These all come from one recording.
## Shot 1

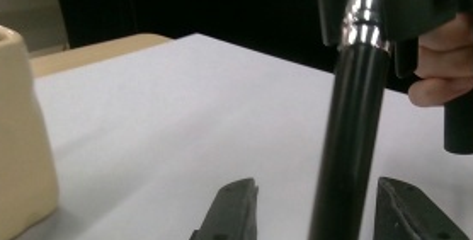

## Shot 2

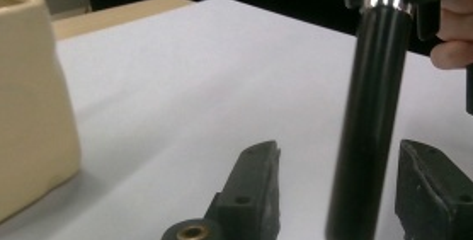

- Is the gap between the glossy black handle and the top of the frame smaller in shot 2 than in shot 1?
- yes
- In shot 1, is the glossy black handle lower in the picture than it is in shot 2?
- yes
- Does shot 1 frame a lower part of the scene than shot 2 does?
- no
